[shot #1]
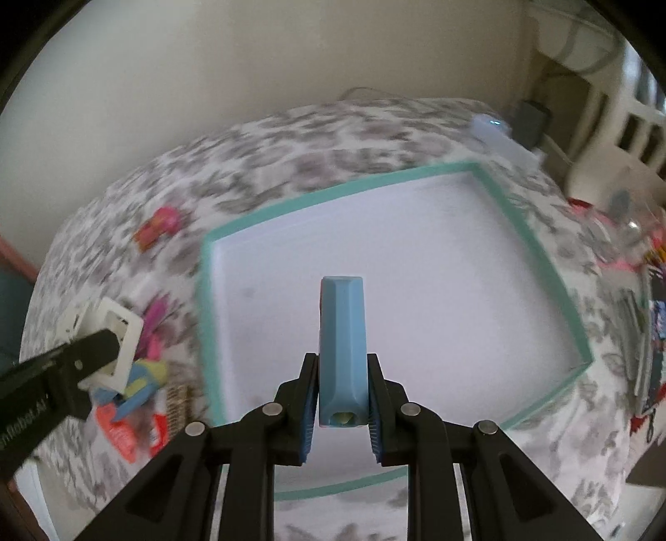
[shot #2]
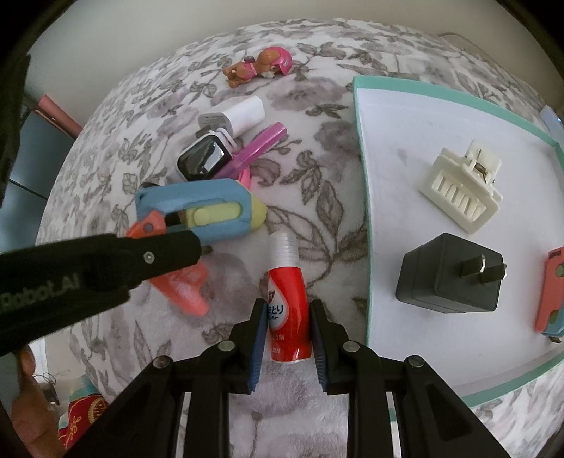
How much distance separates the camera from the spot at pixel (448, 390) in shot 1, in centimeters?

16.5

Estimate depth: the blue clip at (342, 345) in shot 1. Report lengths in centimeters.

9.7

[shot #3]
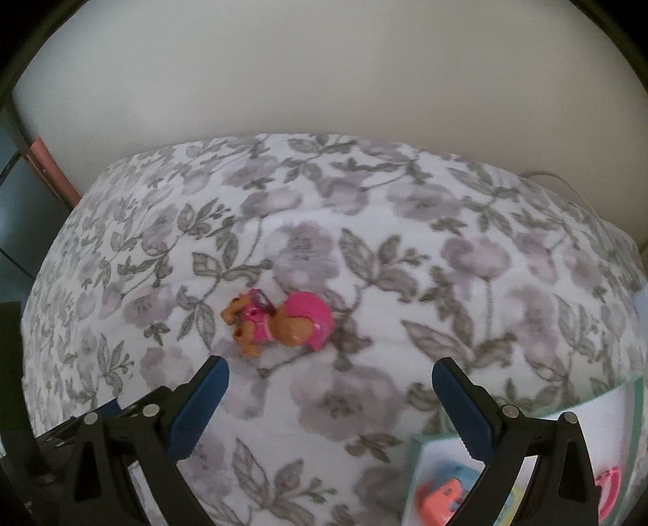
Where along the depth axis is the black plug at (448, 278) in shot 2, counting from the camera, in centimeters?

6.7

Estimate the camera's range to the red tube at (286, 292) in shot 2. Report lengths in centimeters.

11.1

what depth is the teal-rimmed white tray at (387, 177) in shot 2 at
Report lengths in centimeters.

13.2

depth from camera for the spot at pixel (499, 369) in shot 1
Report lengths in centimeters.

16.4

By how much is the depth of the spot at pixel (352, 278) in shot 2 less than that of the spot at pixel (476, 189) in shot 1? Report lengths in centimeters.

10.7

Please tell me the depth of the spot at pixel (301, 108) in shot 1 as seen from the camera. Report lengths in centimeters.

36.9

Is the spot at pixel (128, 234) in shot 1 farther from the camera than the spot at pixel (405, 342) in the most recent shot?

Yep.

